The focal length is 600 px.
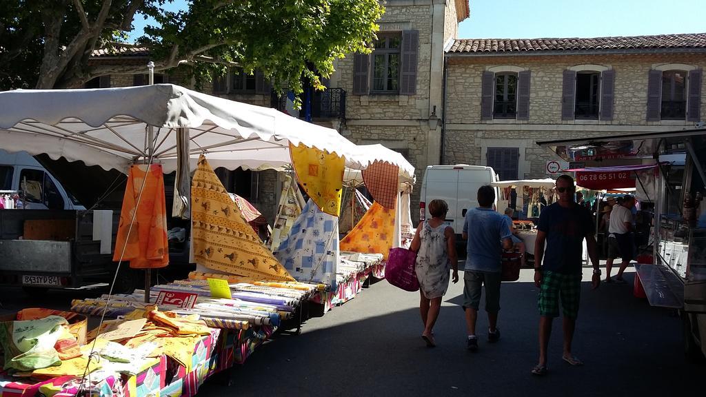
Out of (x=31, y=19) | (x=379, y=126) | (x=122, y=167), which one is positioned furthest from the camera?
(x=379, y=126)

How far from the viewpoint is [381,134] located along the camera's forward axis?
21.4 meters

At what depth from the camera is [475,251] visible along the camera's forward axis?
6059mm

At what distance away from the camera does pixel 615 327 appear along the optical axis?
24.4 feet

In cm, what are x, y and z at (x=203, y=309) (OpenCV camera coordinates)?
(-128, 94, 515)

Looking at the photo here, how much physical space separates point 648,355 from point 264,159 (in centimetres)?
587

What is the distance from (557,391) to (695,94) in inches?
721

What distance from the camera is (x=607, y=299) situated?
9.48m

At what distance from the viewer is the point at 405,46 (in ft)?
68.6

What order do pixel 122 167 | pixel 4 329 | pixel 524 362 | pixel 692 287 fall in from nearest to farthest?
1. pixel 4 329
2. pixel 692 287
3. pixel 524 362
4. pixel 122 167

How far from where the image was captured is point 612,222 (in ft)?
37.7

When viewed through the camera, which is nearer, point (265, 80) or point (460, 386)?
point (460, 386)

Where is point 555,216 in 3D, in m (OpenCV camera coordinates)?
(1.82, 0.16, 5.43)

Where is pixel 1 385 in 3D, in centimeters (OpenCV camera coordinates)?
(-189, 100, 324)

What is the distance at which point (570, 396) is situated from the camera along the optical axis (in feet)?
15.6

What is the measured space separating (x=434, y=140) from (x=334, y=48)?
27.8ft

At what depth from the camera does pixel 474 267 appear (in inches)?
238

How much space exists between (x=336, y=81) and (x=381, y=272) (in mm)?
12239

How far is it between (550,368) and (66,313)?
4.10 meters

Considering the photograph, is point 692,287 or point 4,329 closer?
point 4,329

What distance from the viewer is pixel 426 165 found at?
20906 mm

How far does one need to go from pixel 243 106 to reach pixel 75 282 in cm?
375
